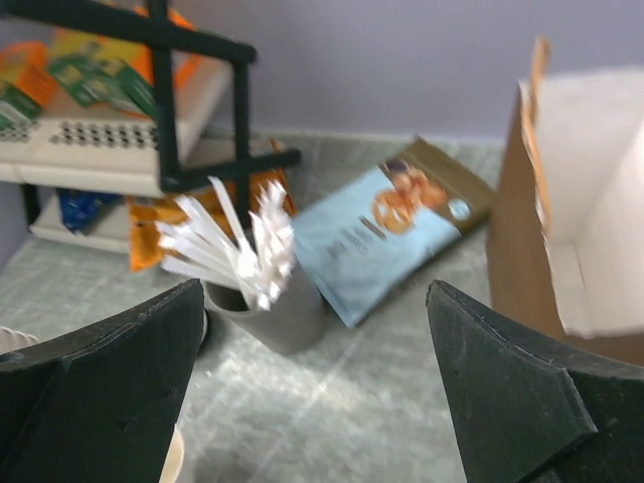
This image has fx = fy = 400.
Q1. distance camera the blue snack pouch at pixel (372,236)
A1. 56.0 cm.

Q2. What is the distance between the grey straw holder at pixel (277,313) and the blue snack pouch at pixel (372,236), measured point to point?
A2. 20.0 cm.

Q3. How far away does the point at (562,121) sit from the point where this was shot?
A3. 35.9 cm.

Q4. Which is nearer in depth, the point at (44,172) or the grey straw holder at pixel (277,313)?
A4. The grey straw holder at pixel (277,313).

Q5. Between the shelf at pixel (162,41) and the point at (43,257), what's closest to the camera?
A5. The shelf at pixel (162,41).

